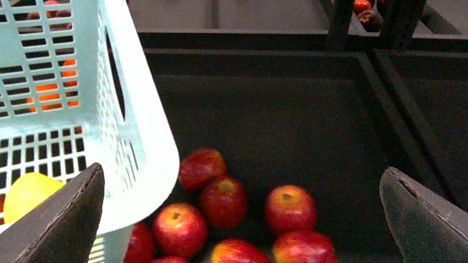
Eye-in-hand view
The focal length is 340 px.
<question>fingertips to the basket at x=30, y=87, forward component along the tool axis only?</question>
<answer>~25.6 cm.</answer>
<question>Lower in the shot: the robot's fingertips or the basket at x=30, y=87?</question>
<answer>The robot's fingertips.</answer>
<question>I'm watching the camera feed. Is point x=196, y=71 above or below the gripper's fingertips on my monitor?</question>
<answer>Above.</answer>
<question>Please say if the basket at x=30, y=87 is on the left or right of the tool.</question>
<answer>Left.</answer>
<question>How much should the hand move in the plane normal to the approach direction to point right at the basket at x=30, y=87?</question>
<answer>21.4 cm to the left, 10.3 cm down.</answer>
